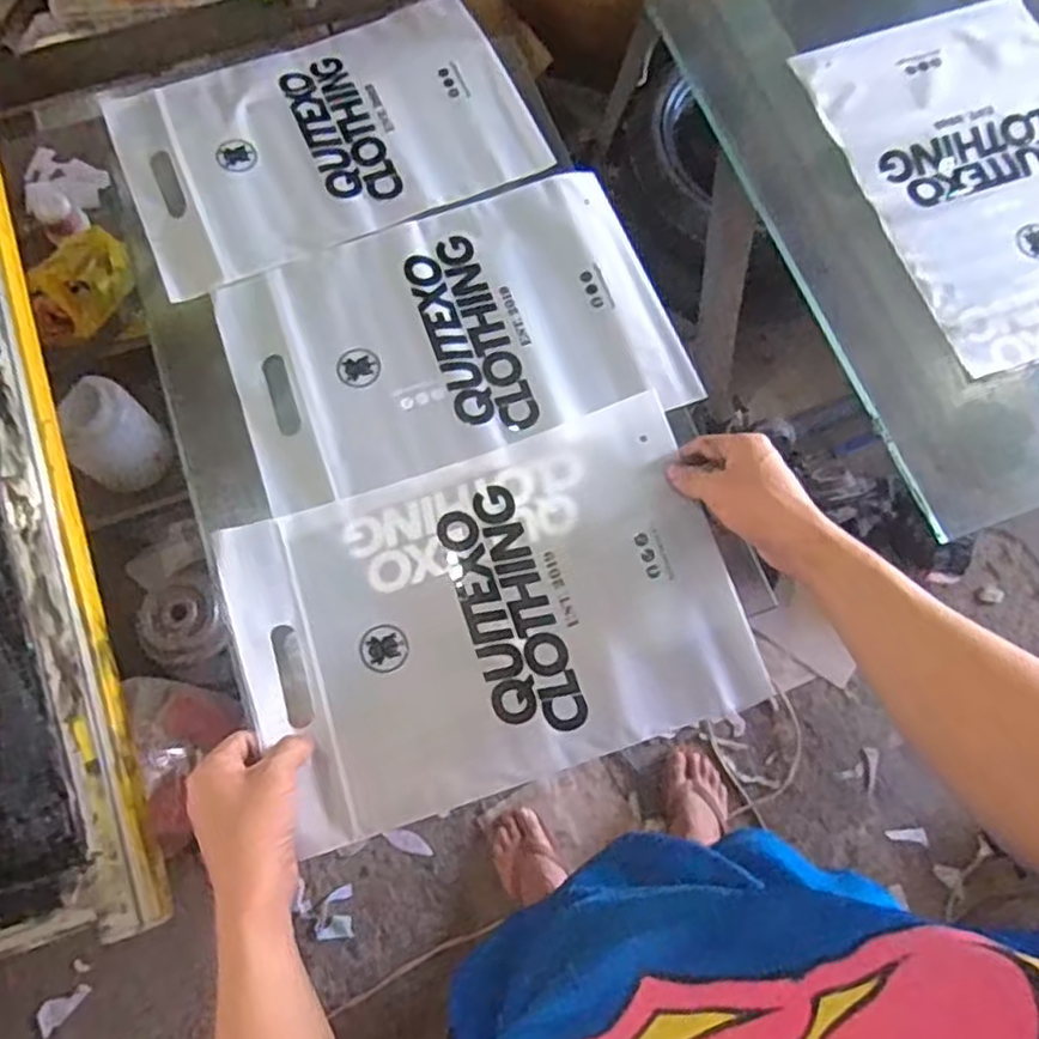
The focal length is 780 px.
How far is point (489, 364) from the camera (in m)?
0.671
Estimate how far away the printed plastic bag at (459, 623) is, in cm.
58.8
